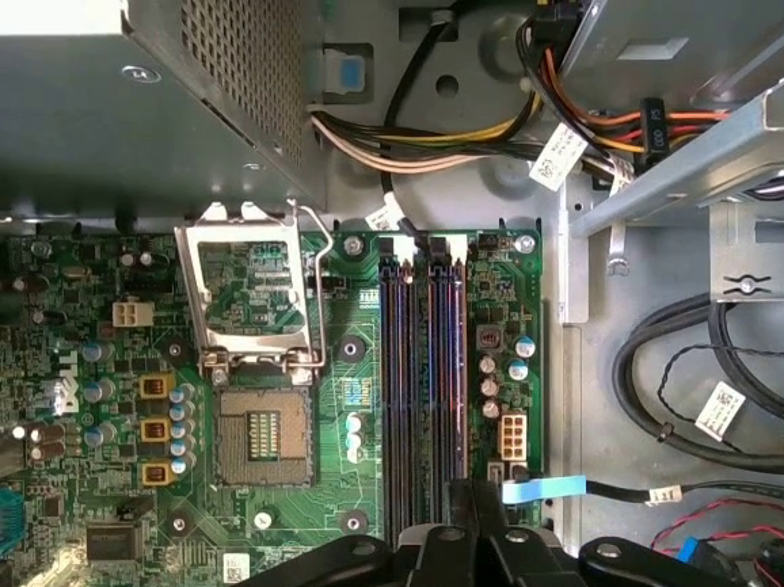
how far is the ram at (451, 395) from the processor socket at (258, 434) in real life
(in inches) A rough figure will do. Around 3 inches.
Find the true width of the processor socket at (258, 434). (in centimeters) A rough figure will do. I'd put it at 4 centimeters.
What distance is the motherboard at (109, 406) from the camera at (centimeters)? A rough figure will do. Its depth is about 23 centimeters.
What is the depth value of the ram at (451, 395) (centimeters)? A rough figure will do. Its depth is about 22 centimeters.
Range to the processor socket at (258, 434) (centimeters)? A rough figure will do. Estimated at 23 centimeters.
